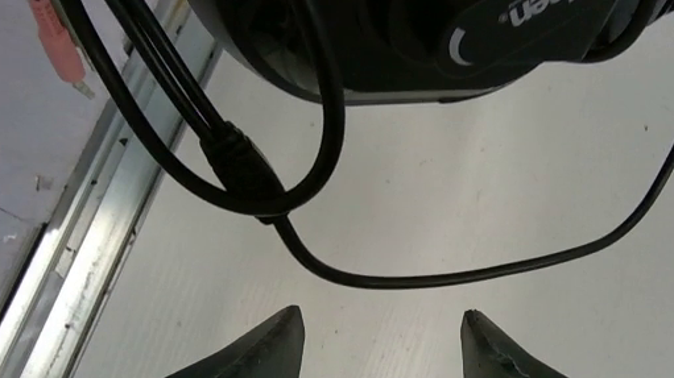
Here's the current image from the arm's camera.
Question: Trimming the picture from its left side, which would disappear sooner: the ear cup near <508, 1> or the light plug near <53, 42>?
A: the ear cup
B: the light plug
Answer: B

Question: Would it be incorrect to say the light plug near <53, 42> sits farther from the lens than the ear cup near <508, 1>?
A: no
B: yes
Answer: A

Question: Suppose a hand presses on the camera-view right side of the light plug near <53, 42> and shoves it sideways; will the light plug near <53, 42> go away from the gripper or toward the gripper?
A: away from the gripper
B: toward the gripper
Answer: A

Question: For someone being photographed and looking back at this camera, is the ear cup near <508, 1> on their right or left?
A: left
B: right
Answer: A

